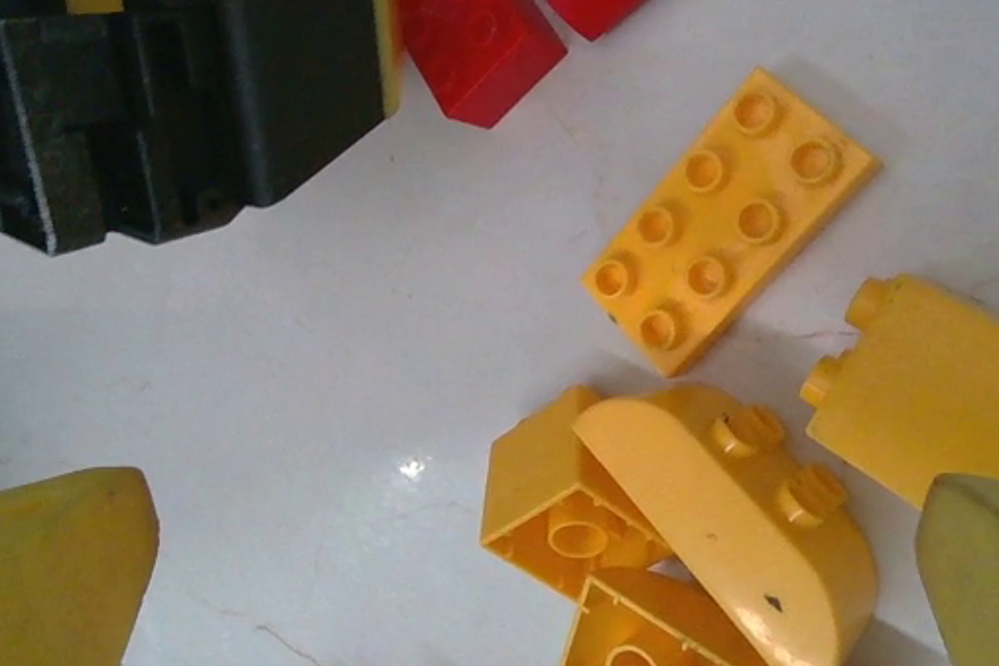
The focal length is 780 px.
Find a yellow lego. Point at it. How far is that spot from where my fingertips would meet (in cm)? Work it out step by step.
Where the fingertips would meet: pixel (537, 509), depth: about 9.4 cm
Yellow lego: pixel (769, 172), depth: about 16.0 cm
Forward = object depth - fingertip depth = 16.0 - 9.4 = 6.6 cm
Right of the fingertips: about 4.9 cm
Down from the fingertips: about -4.6 cm
Distance = sqrt(forward^2 + right^2 + down^2) = sqrt(6.6^2 + 4.9^2 + (-4.6)^2) = 9.4 cm
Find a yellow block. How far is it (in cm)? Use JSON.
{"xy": [759, 527], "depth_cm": 13.5}
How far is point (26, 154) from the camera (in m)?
0.133
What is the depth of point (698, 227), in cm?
16.8
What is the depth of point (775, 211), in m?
0.155
